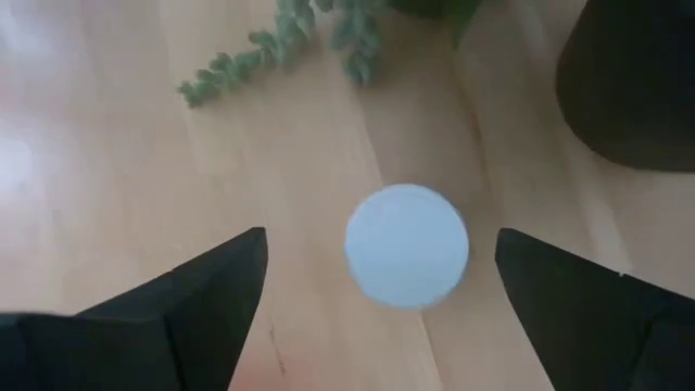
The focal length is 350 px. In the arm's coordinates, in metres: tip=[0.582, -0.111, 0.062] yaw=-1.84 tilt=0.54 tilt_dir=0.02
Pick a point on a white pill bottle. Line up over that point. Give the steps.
White pill bottle: at (407, 244)
Spot straight below the gripper: (381, 255)
Offset right in the image ≈ 0.008 m
Offset up in the image ≈ 0.003 m
Image right, in the arm's axes = (cos(yaw), sin(yaw)) = (cos(-1.84), sin(-1.84)) = (-0.266, -0.964)
Image up, in the arm's axes = (-sin(yaw), cos(yaw)) = (0.964, -0.266)
Move = offset right * image right + offset up * image up = 0.008 * (-0.266, -0.964) + 0.003 * (0.964, -0.266) = (0.001, -0.009) m
Goal = tip + move = (0.582, -0.111) + (0.001, -0.009) = (0.583, -0.120) m
Length of the move = sqrt(0.001^2 + (-0.009)^2) = 0.009 m
Lined up before moving (within 0.02 m)? 0.009 < 0.02, so yes
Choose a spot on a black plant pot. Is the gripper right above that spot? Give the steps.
Black plant pot: at (636, 75)
Spot straight below the gripper: (381, 255)
Offset right in the image ≈ 0.078 m
Offset up in the image ≈ 0.054 m
Image right, in the arm's axes = (cos(yaw), sin(yaw)) = (cos(-1.84), sin(-1.84)) = (-0.266, -0.964)
Image up, in the arm's axes = (-sin(yaw), cos(yaw)) = (0.964, -0.266)
Move = offset right * image right + offset up * image up = 0.078 * (-0.266, -0.964) + 0.054 * (0.964, -0.266) = (0.031, -0.090) m
Goal = tip + move = (0.582, -0.111) + (0.031, -0.090) = (0.613, -0.201) m
Length of the move = sqrt(0.031^2 + (-0.090)^2) = 0.095 m
Lined up (within 0.02 m)? 0.095 >= 0.02, so no
